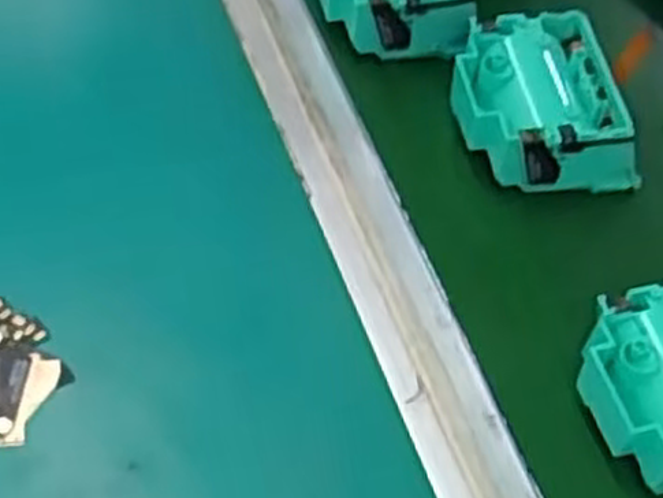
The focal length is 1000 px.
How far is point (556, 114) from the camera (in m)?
0.42
